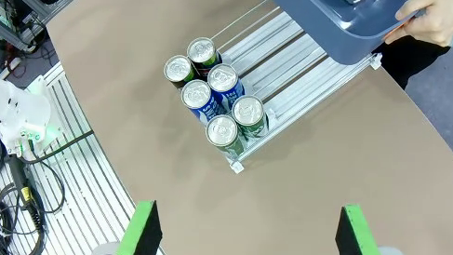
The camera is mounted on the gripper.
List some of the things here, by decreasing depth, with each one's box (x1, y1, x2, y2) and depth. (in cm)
- green soda can: [187, 37, 222, 79], 60.1 cm
- green soda can: [164, 55, 198, 89], 59.9 cm
- blue soda can: [207, 64, 245, 110], 56.3 cm
- blue soda can: [181, 79, 225, 125], 56.0 cm
- green soda can: [232, 96, 269, 139], 54.3 cm
- green soda can: [207, 115, 246, 160], 54.0 cm

